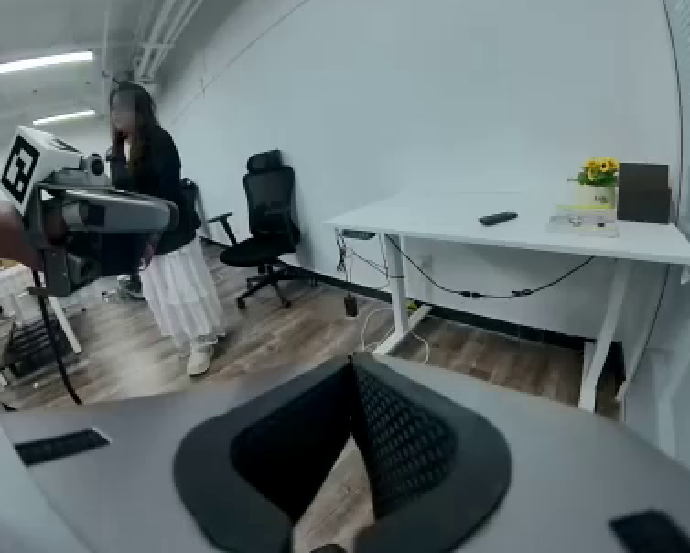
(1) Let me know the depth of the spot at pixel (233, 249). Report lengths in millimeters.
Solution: About 2090 millimeters from the camera.
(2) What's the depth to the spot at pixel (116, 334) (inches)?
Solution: Roughly 76.0 inches.
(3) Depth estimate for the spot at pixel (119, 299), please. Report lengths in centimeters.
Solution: The depth is 253.9 centimeters.
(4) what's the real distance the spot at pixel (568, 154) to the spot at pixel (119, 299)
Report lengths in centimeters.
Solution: Around 377.7 centimeters, point to point.
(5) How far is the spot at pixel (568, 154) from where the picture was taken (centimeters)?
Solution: The spot at pixel (568, 154) sits about 85.5 centimeters away.
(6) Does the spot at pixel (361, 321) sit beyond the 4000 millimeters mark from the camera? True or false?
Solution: False
